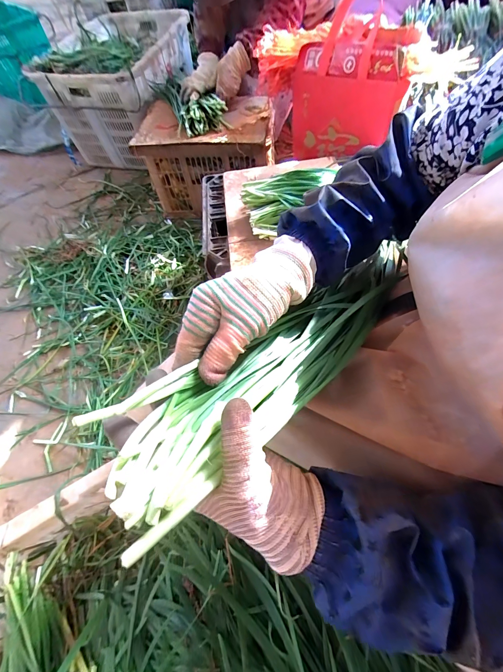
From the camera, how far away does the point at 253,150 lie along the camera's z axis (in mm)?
836

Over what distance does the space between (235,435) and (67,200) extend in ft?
4.576

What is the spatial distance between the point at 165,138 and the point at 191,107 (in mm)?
113

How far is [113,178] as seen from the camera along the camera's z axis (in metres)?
1.206

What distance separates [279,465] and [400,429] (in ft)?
0.432

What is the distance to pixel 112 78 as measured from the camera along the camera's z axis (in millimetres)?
878

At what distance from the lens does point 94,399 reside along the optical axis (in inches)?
29.10

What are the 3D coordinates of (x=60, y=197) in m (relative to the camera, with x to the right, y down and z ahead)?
(-0.805, -0.583, 1.165)

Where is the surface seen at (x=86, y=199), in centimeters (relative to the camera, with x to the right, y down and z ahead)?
(-68.0, -56.2, 113.4)

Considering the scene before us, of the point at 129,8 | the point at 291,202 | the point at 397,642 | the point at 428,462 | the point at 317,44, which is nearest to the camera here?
the point at 397,642

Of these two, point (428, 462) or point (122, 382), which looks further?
point (122, 382)

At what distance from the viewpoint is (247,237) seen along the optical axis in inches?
23.82

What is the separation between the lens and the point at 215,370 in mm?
221

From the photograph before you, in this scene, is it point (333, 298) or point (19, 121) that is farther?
point (19, 121)

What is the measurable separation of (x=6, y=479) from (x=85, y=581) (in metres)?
0.512

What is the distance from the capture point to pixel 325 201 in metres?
0.259

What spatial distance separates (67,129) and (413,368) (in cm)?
149.2

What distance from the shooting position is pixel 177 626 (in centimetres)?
27.3

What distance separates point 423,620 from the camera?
168mm

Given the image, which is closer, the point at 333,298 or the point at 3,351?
the point at 333,298

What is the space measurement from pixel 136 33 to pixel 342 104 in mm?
1199

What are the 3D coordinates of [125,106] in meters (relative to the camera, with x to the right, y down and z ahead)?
(-0.461, -0.834, 1.006)

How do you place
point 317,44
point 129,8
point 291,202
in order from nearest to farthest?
point 291,202 → point 317,44 → point 129,8
